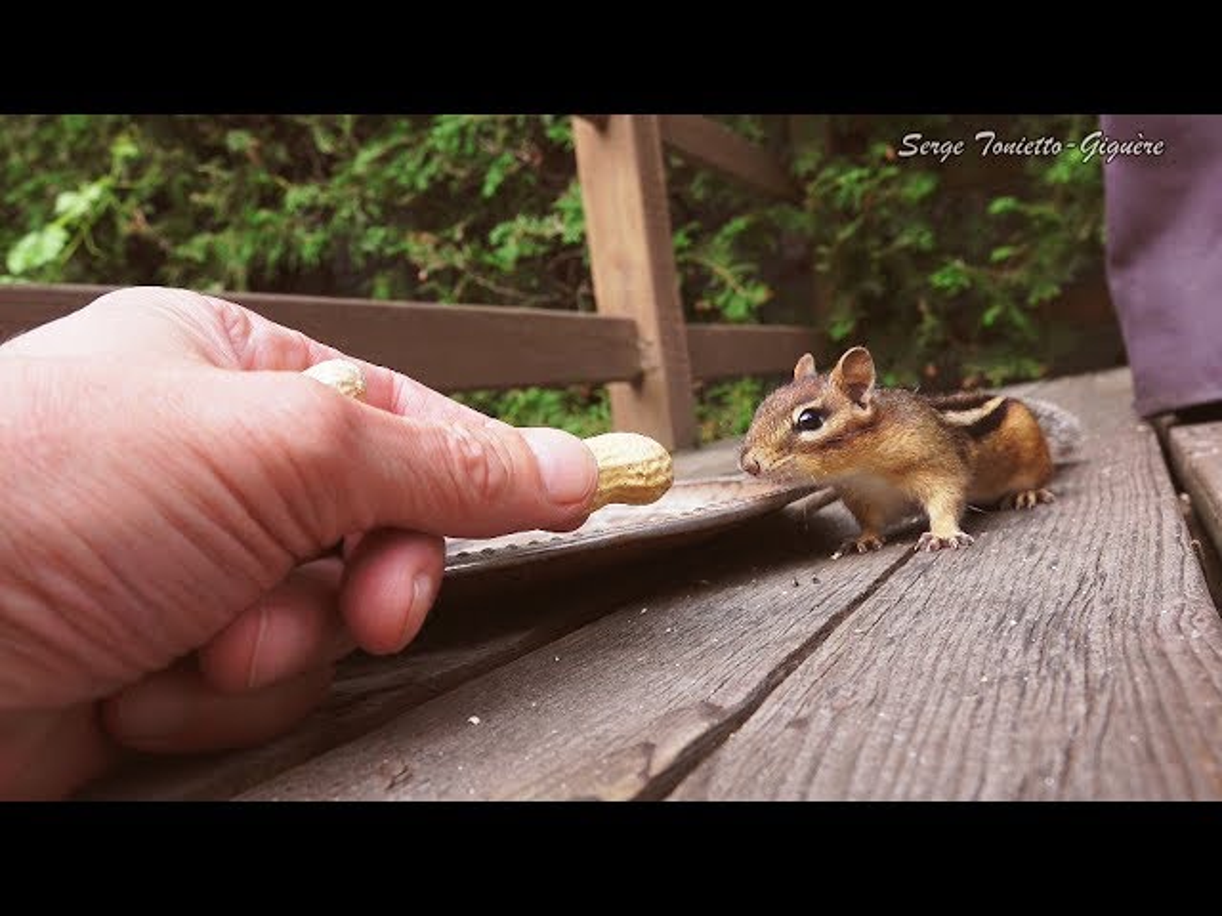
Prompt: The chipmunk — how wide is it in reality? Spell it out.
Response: two inches

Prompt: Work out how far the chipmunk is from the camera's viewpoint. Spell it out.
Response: twenty-five inches

